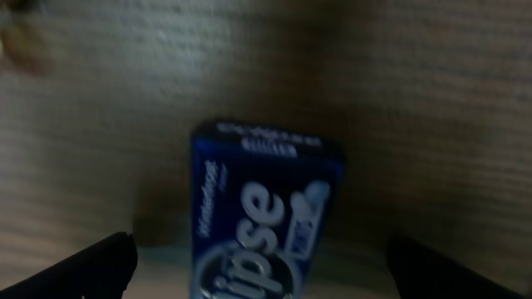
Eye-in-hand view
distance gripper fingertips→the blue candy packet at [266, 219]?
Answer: 3.2 cm
